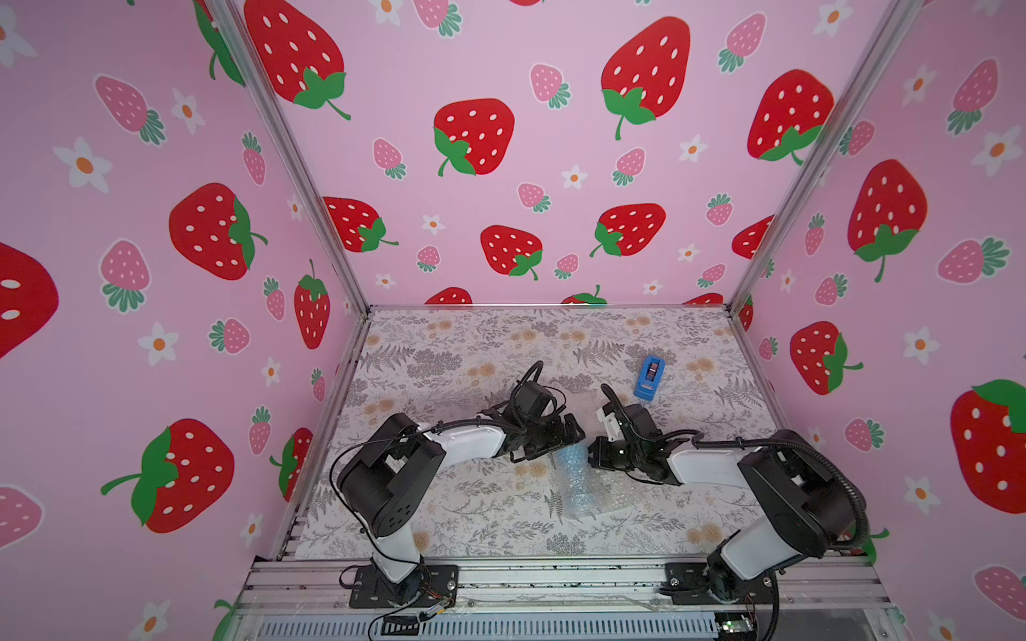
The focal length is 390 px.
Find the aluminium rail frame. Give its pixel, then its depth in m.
(514, 584), 0.770 m
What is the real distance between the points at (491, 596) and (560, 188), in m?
0.92
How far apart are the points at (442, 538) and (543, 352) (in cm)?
54.5
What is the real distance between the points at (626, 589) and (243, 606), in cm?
74.0
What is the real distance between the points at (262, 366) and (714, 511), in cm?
101.4
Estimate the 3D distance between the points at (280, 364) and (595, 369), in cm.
77.1
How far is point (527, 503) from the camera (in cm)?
86.1
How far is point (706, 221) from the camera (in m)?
1.05
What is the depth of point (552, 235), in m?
1.08
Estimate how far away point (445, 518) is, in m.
0.84
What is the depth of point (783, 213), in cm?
100.5
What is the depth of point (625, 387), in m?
1.05
